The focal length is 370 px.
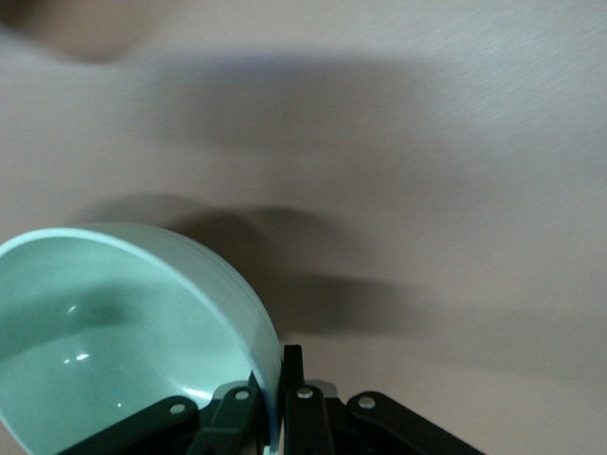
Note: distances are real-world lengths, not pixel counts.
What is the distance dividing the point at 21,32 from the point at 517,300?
241 mm

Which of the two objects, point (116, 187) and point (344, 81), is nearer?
point (344, 81)

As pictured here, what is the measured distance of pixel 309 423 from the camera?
9.6cm

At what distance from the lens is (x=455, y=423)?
0.613 feet

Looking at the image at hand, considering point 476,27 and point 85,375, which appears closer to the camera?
point 476,27

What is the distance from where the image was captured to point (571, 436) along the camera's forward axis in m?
0.177

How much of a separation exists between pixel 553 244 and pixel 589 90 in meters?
0.058

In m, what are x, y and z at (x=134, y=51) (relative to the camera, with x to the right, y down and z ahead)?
(-0.070, -0.073, 0.149)

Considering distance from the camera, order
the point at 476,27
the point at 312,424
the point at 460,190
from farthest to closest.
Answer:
the point at 460,190
the point at 476,27
the point at 312,424

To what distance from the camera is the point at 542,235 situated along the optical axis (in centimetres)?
14.5

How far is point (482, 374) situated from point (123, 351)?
0.171 m

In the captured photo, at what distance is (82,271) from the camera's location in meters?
0.155

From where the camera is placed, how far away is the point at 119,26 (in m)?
0.146

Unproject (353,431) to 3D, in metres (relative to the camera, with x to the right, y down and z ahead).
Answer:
(0.014, 0.059, 0.106)

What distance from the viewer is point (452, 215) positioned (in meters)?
0.149

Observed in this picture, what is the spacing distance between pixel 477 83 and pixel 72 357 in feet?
0.662

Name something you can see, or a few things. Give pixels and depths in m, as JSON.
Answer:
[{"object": "green bowl", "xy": [124, 332], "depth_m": 0.173}]

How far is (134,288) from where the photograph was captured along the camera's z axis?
16.7 centimetres
